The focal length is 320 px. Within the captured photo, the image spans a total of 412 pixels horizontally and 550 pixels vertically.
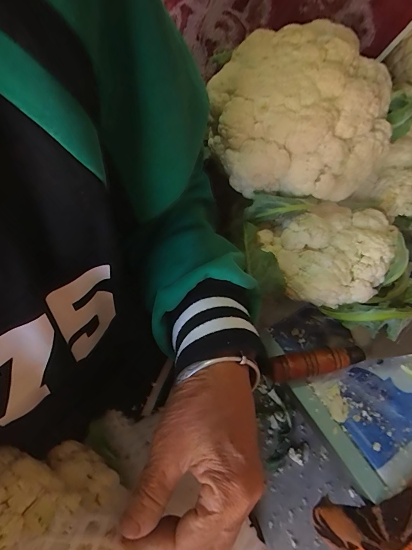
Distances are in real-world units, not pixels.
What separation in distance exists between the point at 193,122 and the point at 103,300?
5.55 inches

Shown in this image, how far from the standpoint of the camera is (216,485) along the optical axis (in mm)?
173

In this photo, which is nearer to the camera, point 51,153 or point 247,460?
point 51,153

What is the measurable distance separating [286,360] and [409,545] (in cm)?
19.3

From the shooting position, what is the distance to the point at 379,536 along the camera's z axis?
12.33 inches

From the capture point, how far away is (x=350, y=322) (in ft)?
1.057

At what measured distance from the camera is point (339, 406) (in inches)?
13.81

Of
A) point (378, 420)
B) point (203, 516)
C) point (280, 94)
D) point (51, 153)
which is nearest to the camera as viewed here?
point (51, 153)

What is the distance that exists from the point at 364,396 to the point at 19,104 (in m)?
0.399

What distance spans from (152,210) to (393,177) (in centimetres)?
27.7

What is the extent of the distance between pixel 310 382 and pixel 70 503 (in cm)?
26.3

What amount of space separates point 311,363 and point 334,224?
5.87 inches

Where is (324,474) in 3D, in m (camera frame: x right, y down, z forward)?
(0.247, 0.416, 0.663)

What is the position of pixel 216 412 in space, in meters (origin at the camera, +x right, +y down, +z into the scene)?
(0.007, 0.082, 0.189)

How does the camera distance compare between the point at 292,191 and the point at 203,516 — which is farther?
the point at 292,191

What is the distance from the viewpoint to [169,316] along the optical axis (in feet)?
0.782

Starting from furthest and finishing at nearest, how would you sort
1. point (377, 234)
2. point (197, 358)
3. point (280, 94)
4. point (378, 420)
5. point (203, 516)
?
point (378, 420) → point (377, 234) → point (280, 94) → point (197, 358) → point (203, 516)

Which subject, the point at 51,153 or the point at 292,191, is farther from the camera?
the point at 292,191

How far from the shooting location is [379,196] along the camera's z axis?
13.71 inches

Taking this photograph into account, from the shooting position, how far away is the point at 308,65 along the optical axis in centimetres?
28.1

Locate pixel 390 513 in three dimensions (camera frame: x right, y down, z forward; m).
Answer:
(0.175, 0.226, 0.302)

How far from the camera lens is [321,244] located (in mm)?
312

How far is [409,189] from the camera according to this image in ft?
1.092
